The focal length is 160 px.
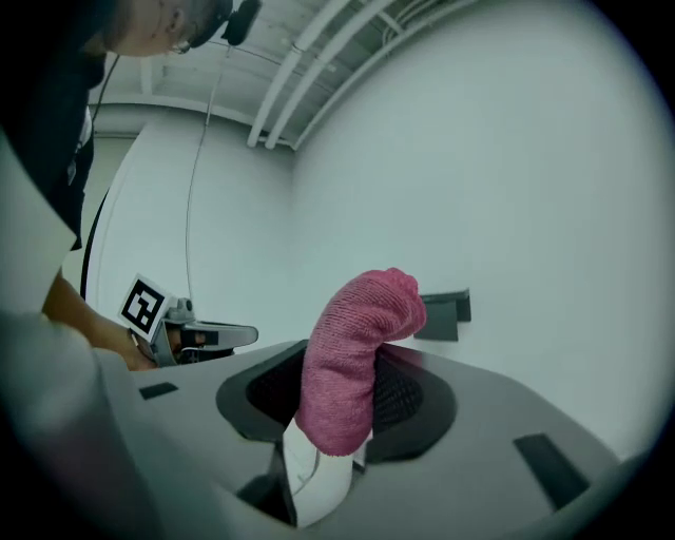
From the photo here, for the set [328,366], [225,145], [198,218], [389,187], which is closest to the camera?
[328,366]

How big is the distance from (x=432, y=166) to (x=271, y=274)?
4.002ft

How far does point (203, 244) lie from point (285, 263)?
64.6cm

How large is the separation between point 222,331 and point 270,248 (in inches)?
45.65

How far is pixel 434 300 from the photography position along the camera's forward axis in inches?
14.97

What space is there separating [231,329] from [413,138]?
0.836 metres

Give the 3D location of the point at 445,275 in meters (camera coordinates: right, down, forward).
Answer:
(0.334, 0.029, 0.447)

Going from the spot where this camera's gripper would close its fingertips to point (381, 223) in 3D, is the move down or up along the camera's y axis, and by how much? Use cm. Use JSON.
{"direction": "up", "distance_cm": 23.8}

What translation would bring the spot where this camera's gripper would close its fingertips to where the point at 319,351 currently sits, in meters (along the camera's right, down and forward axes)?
(-0.004, -0.007, -0.027)

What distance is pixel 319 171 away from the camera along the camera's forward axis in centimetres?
107.3

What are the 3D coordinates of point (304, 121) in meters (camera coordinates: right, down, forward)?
(-0.369, -1.532, 1.321)

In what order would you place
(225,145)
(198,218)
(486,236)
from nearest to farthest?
(486,236) < (198,218) < (225,145)

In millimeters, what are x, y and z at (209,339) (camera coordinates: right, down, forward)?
(-172, 96, 166)

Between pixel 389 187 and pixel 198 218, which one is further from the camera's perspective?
pixel 198 218

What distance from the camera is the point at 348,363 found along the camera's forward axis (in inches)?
2.97

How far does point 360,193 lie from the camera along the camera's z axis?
754 millimetres

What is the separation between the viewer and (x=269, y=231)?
4.117 ft

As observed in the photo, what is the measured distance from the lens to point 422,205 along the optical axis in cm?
51.1

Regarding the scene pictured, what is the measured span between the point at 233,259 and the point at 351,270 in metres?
0.876

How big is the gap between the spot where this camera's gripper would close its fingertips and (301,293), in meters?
1.082

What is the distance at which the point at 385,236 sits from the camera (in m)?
0.631

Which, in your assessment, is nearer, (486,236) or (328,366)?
(328,366)

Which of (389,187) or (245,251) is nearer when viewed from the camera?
(389,187)

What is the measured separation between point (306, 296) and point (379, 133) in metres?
1.076

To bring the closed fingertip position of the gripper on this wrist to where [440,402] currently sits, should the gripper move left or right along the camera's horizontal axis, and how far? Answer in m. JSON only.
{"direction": "right", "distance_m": 0.042}

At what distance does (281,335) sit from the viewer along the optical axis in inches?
45.40

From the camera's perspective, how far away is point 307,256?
1104 millimetres
